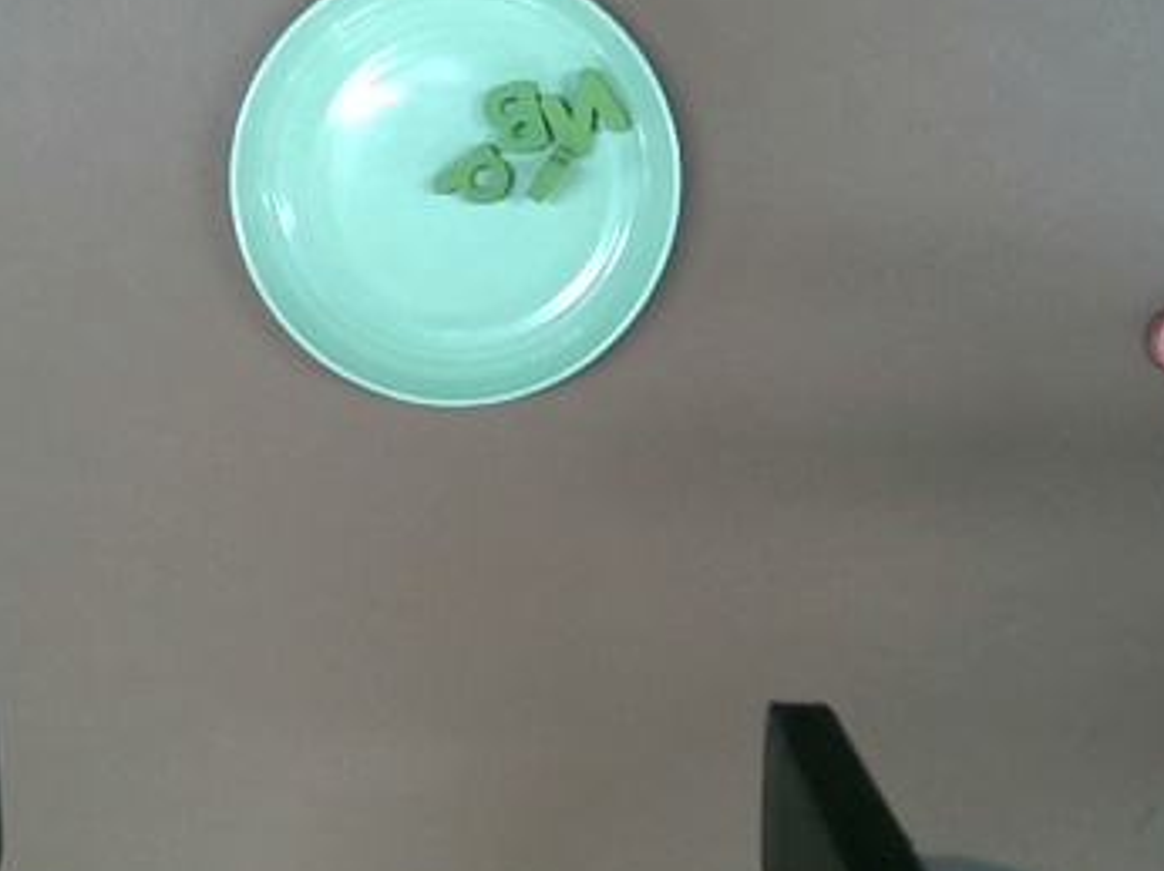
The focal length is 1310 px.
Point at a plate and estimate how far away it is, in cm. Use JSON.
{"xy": [439, 287], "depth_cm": 60.4}
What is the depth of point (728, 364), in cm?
60.8
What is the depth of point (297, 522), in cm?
62.6
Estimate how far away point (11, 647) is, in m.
0.641
